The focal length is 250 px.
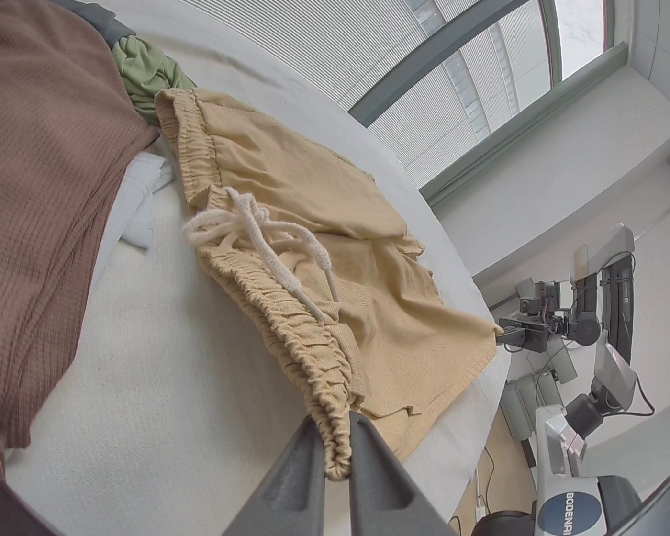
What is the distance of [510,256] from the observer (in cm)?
177.4

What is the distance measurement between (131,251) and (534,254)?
2.70m

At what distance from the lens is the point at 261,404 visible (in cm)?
12.9

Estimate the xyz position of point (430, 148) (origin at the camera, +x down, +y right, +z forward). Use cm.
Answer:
(-94.3, 74.5, 177.7)

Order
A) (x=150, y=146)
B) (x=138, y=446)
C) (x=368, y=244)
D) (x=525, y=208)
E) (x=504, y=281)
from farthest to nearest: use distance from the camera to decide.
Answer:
1. (x=504, y=281)
2. (x=525, y=208)
3. (x=368, y=244)
4. (x=150, y=146)
5. (x=138, y=446)

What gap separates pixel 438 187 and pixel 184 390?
2.24 metres

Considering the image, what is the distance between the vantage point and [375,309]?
0.26 metres

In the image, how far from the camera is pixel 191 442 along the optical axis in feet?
0.30

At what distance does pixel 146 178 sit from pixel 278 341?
5.60 inches

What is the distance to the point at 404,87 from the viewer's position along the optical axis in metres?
1.24

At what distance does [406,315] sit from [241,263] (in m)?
0.24

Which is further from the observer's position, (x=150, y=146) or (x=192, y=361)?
(x=150, y=146)

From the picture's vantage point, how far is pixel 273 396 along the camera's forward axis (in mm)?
137

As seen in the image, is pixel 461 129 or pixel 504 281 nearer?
pixel 461 129

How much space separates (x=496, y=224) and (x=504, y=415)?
1.69 meters

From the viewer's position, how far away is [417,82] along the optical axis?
1.22m

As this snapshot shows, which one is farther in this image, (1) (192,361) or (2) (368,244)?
(2) (368,244)

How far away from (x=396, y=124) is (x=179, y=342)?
1.79 m

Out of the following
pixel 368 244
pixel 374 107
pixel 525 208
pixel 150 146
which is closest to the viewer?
pixel 150 146

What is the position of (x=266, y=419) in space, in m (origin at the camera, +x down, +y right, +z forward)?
(0.088, -0.040, 0.125)

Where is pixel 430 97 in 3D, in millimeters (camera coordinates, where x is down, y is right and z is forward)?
(-1109, 615, 1372)

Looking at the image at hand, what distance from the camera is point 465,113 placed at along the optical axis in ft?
5.00

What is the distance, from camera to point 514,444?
1604mm
